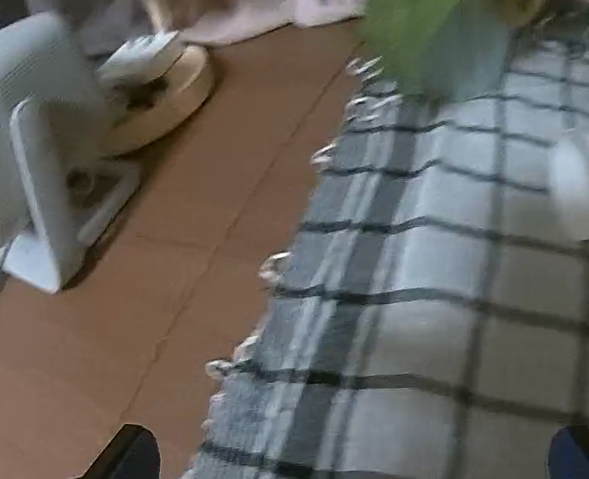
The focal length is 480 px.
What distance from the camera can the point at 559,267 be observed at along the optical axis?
0.248m

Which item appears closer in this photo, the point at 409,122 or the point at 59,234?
the point at 59,234

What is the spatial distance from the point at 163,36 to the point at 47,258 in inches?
11.96

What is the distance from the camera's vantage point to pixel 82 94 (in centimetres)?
32.3

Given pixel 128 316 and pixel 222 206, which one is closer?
pixel 128 316

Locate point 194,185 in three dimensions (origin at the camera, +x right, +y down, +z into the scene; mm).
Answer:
(-85, -46, 394)

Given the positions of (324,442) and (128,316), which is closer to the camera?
(324,442)

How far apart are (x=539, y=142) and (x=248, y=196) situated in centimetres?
22.6

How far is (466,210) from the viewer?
293 millimetres

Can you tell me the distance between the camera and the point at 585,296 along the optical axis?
0.232 m

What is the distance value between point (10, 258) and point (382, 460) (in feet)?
1.210

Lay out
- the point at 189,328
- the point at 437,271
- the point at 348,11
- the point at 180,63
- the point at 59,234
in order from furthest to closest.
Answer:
1. the point at 348,11
2. the point at 180,63
3. the point at 59,234
4. the point at 189,328
5. the point at 437,271

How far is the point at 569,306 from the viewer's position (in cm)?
23.1

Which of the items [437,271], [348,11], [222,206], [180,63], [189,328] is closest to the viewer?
[437,271]

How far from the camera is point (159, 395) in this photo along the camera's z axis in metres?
0.272

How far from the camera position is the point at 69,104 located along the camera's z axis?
316mm

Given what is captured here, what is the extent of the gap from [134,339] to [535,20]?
46.0cm

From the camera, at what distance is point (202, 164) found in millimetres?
410

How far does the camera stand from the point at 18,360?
1.071ft

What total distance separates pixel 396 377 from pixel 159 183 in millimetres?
275

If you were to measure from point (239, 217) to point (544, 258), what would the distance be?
0.704 ft

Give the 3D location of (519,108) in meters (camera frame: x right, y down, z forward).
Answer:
(0.181, -0.112, 0.350)

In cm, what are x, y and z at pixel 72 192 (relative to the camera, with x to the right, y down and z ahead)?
(-21.8, -5.0, 42.9)
